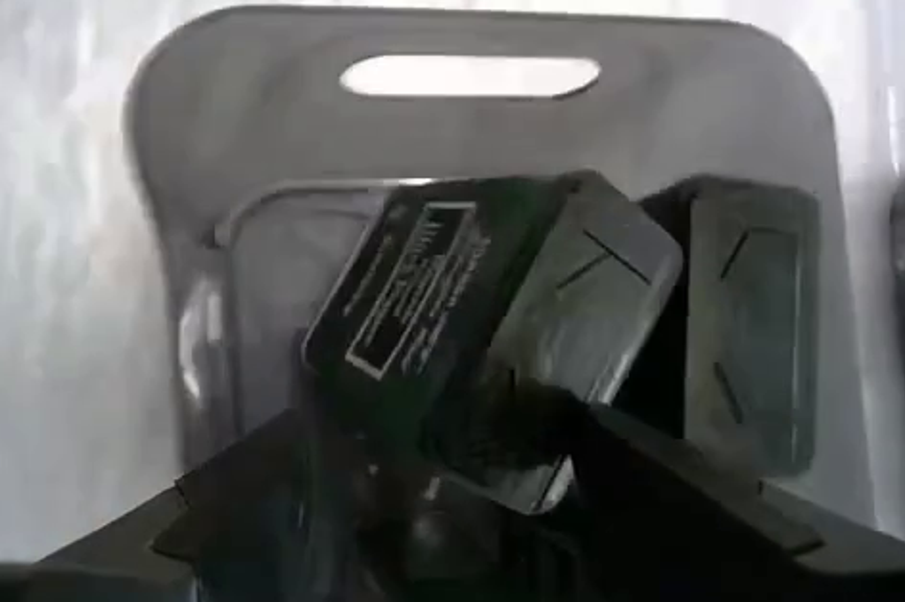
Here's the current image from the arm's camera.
Along the approach vector, what's the offset from the TCP to the black-topped spice jar at <440, 303>? 0.7 centimeters
How much left-right adjustment before the fingers are lined up with the black-topped spice jar at <440, 303>? Left: 0.2 centimeters
